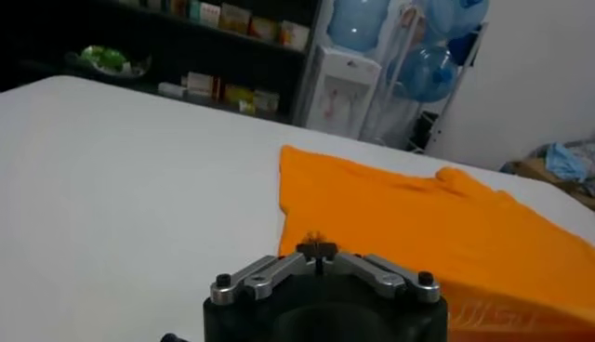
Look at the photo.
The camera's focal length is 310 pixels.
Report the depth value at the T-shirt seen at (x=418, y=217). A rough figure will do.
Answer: around 0.48 m
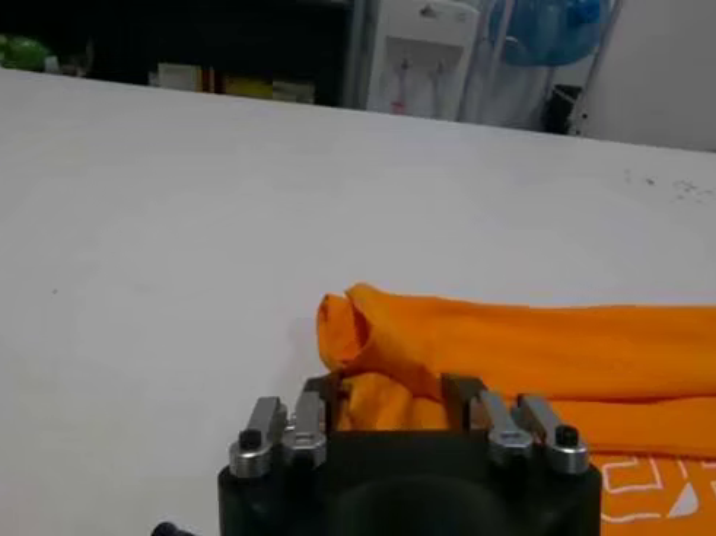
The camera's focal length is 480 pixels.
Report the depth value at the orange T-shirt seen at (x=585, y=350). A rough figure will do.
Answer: around 0.27 m
